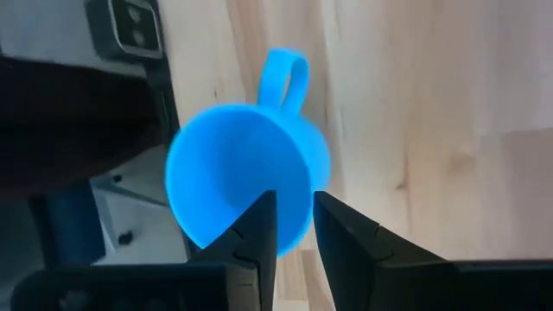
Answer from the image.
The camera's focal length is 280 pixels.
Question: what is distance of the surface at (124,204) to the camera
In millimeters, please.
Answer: approx. 1451 mm

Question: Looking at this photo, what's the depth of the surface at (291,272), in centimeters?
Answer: approx. 24.5 cm

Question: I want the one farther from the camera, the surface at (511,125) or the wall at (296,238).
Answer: the surface at (511,125)

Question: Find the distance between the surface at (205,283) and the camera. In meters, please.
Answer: approx. 0.034 m

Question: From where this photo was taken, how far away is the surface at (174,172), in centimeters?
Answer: approx. 15.7 cm

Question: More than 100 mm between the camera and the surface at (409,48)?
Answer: yes

